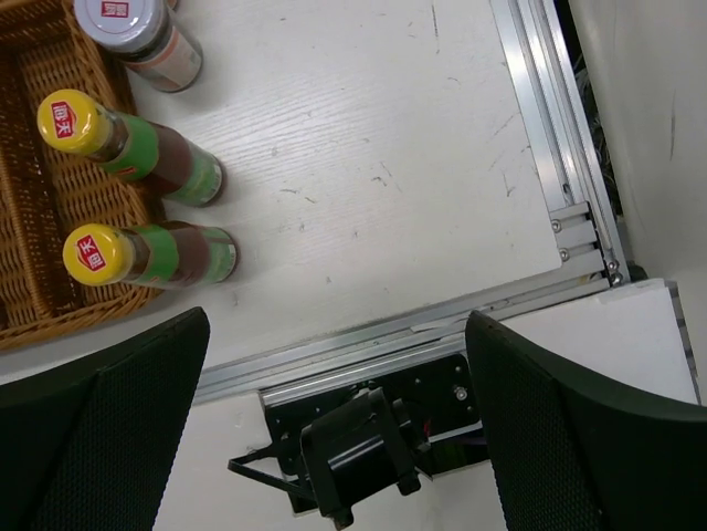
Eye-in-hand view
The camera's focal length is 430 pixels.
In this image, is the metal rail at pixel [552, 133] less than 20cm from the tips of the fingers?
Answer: No.
